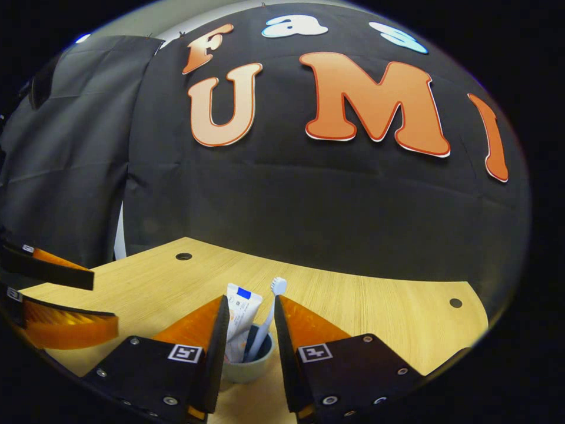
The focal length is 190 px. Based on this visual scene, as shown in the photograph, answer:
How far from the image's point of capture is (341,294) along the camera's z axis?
16.73 inches

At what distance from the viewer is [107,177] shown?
0.611 metres

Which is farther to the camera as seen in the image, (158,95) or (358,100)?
(158,95)

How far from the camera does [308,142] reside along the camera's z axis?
47.2 centimetres

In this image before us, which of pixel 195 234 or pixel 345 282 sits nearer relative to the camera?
pixel 345 282

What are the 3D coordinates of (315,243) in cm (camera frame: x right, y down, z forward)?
(9.8, 10.1, 55.7)

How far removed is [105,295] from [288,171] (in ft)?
2.007

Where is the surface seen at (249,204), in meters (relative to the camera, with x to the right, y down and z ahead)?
(-0.102, -0.030, 0.597)

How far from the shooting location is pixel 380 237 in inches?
18.89

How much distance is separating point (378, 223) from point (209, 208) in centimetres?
55.3

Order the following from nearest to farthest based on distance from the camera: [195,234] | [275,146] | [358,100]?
[358,100] < [275,146] < [195,234]

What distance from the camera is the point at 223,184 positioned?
605mm

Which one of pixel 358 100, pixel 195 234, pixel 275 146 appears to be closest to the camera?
pixel 358 100

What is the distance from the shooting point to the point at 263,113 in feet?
1.578

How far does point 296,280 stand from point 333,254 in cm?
14.0

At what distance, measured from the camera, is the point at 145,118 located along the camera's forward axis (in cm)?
63.3

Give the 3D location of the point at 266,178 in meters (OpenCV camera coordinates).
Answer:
(-0.042, -0.111, 0.548)

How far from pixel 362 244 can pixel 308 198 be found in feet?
0.691

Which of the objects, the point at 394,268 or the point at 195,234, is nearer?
the point at 394,268

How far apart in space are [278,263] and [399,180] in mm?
447

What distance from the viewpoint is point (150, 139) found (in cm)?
65.0

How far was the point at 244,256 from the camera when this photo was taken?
24.64 inches

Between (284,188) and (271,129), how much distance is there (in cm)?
19.4
